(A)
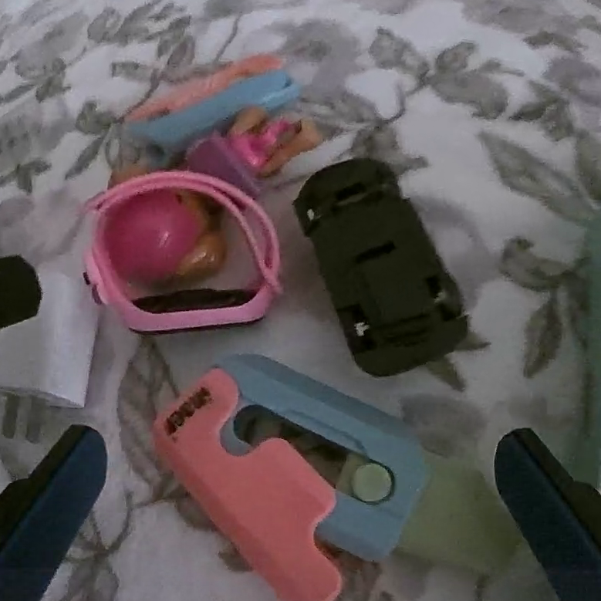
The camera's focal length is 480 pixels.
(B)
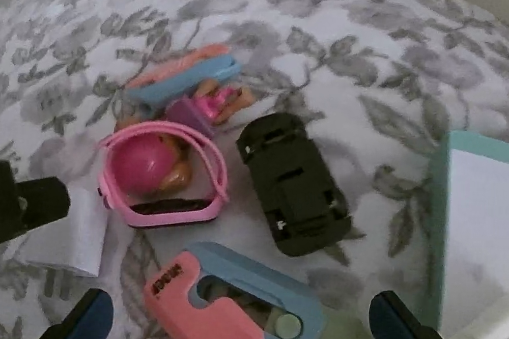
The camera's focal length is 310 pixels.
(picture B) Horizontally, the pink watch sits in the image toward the left.
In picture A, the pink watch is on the left.
